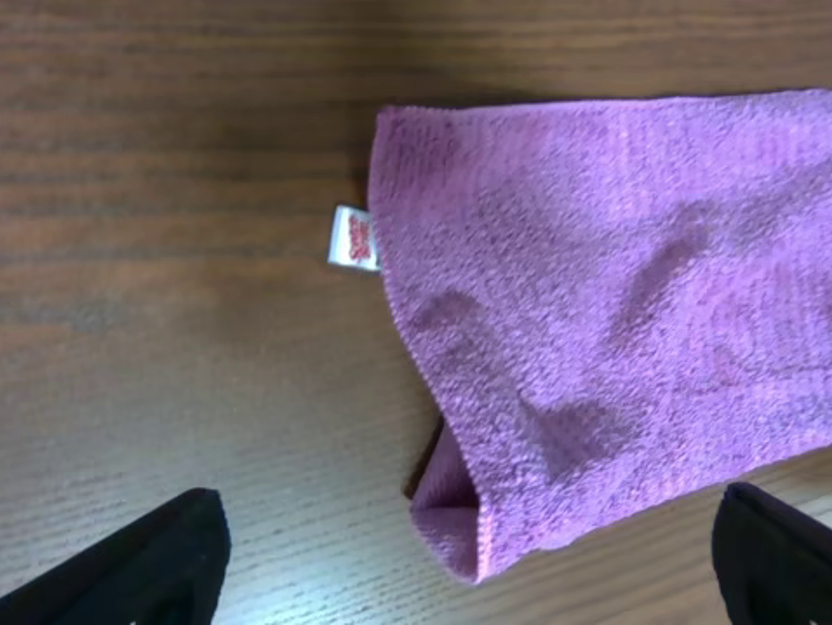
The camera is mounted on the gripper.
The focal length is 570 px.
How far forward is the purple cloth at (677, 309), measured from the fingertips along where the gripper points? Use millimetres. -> 139 mm
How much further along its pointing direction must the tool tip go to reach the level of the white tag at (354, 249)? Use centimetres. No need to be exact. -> 12 cm
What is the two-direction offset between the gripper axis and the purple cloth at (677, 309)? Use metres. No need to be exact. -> Right 0.09 m / down 0.03 m
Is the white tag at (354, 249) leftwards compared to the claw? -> Yes
